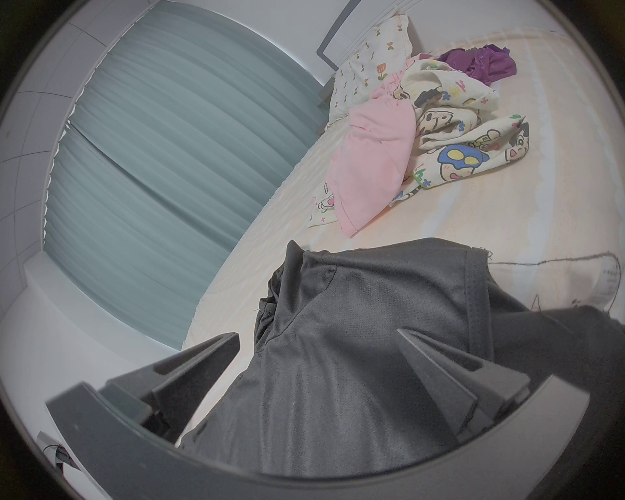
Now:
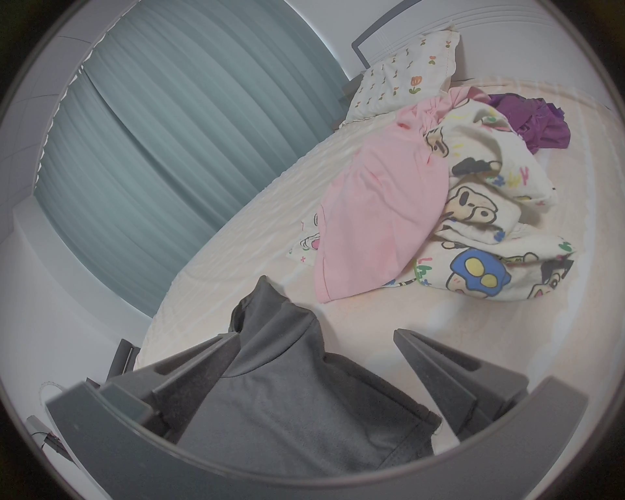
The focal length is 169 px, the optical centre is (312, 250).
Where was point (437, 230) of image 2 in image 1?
[419, 145]
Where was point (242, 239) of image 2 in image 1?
[259, 241]
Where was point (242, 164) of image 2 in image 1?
[243, 184]
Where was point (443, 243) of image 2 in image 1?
[428, 152]
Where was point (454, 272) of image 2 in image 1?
[442, 163]
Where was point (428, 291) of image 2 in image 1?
[431, 191]
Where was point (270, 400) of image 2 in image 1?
[323, 325]
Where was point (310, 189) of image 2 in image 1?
[313, 180]
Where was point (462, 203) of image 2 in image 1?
[428, 119]
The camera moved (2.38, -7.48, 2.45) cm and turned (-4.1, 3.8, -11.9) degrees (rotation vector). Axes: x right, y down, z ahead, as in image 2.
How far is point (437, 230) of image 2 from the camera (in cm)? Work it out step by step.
Match in image 1: (419, 145)
Lens distortion: too large to triangulate
Estimated depth ≈ 10.7 cm
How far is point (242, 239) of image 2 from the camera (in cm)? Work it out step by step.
Match in image 1: (259, 241)
Lens distortion: small
Corrected for the turn = (259, 241) rotated by (4.1, -3.8, 11.9) degrees = (250, 216)
Disparity in y = 216 - 239 = -23 px
Pixels from centre = 216 - 250 = -34 px
Depth = (focal length · move down - pixels from centre · move ahead) / disparity = (169 · (-7.48) - (-34) · 2.45) / (-23) = (-1264.12 - (-83.3)) / (-23) = -1180.82 / (-23) = 51.3 cm
